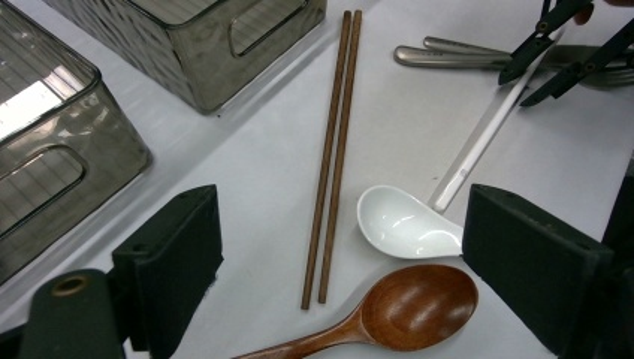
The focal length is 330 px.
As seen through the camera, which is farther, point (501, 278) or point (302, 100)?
point (302, 100)

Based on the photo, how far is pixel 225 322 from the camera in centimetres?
17.8

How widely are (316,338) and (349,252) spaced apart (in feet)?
0.17

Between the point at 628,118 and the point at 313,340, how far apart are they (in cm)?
30.3

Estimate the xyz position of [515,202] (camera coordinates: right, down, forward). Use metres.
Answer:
(0.050, 0.006, 0.082)

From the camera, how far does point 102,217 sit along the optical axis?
0.20 m

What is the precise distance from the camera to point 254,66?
9.65 inches

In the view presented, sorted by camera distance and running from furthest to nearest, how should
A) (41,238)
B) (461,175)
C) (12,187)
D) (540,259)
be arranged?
(461,175) → (41,238) → (12,187) → (540,259)

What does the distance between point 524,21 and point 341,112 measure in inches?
8.57

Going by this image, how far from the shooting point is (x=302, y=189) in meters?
0.22

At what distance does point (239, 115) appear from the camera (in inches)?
9.47

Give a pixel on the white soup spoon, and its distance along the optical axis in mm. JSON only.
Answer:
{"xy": [404, 223], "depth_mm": 197}

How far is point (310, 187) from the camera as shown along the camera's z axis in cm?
21.8

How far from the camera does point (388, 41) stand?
0.938ft

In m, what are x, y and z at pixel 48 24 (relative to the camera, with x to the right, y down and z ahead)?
(-0.225, -0.130, 0.271)

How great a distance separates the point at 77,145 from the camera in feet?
0.53

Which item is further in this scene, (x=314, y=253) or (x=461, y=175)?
(x=461, y=175)

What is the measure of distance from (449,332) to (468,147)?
133mm
